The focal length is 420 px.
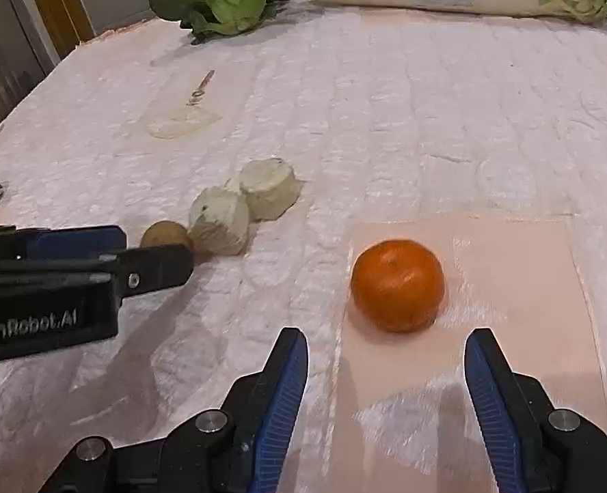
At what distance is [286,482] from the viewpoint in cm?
13.2

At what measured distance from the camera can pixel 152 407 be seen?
6.45 inches

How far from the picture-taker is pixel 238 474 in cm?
6.7

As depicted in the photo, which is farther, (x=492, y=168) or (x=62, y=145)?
(x=62, y=145)

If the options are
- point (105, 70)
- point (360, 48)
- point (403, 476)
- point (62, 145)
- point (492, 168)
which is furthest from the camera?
point (105, 70)

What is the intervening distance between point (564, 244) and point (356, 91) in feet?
0.585

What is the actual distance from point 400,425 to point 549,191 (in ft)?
0.427

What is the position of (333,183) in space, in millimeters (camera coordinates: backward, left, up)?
(-221, -16, 33)

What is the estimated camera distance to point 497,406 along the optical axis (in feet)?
0.272

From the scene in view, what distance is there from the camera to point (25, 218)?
29.4cm

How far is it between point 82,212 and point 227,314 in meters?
0.162

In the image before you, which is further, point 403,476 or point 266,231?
point 266,231

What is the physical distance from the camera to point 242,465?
0.228ft

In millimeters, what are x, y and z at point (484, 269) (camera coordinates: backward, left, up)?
(-162, -74, -10)

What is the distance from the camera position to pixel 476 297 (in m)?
0.156

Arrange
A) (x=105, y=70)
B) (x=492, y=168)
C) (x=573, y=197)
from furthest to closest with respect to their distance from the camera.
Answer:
(x=105, y=70) → (x=492, y=168) → (x=573, y=197)

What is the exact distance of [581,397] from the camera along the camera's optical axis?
11.6 centimetres

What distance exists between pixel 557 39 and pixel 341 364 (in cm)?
30.8

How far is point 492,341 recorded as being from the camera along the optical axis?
10.3 centimetres

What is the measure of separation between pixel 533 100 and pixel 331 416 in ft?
0.716

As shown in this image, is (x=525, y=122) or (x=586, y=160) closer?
(x=586, y=160)

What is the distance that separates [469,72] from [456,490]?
261mm

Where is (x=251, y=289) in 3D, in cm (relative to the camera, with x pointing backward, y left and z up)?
(-19.0, 2.4, -2.0)
